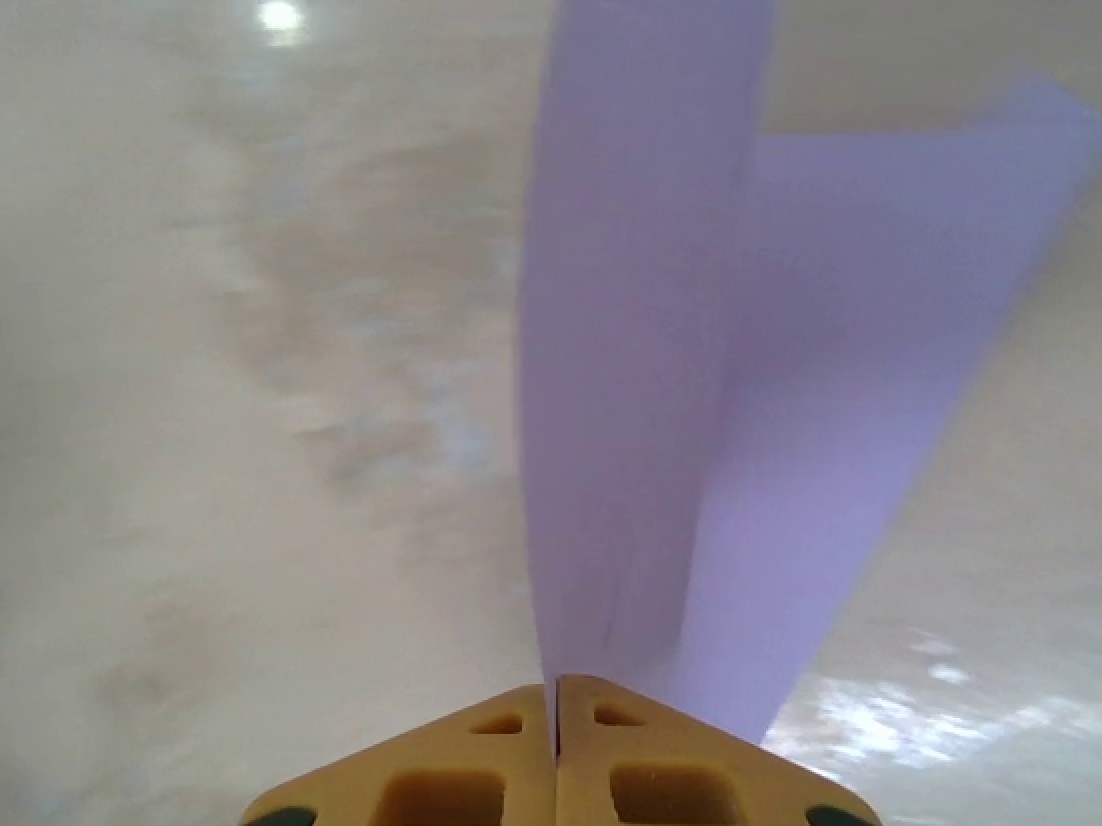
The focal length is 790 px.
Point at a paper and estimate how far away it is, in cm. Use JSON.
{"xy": [765, 317], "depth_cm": 15.3}
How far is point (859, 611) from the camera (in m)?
0.157
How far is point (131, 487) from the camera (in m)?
0.228
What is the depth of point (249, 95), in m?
0.188
